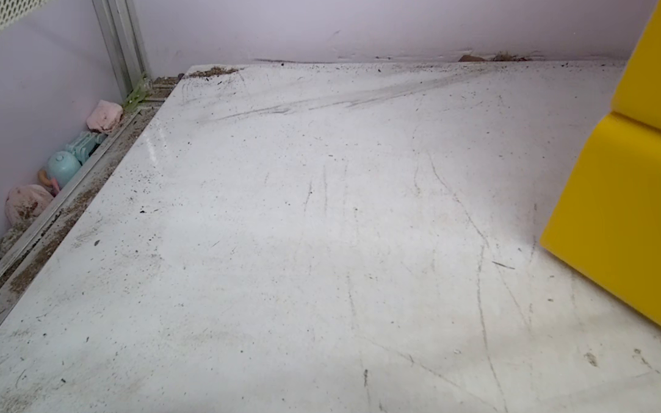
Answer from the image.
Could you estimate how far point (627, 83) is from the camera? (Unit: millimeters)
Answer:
Depth: 185 mm.
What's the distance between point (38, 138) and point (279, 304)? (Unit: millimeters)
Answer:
It's about 281 mm.
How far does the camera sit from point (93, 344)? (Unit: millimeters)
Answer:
Somewhere near 194 mm.
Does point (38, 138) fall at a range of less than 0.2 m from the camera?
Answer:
no
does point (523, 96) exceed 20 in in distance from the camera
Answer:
no
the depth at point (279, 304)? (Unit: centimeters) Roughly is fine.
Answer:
22 cm from the camera.
